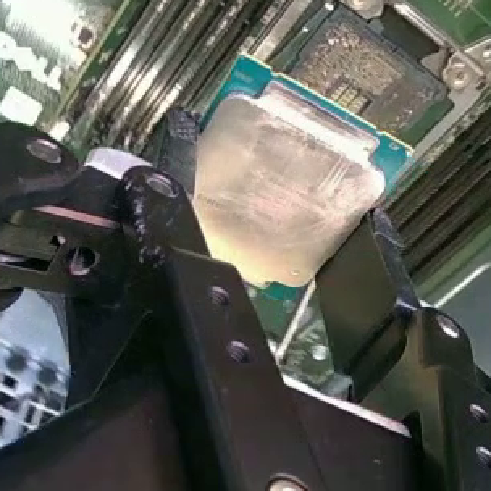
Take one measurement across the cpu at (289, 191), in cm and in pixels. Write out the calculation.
Physical size ≈ 4.2 cm
Opposite edges: (198, 138), (352, 228)
Size in pixels = sqrt((352 - 198)^2 + (228 - 138)^2) = 178 px
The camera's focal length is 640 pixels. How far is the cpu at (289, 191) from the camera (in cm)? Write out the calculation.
Distance from the camera = focal length * physical size / size in pixels = 640 * 4.2 / 178 = 15.1 cm
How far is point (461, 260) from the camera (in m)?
0.27
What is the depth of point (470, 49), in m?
0.22
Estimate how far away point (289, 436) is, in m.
0.07
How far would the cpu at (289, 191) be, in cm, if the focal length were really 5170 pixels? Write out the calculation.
Distance from the camera = focal length * physical size / size in pixels = 5170 * 4.2 / 178 = 122.0 cm
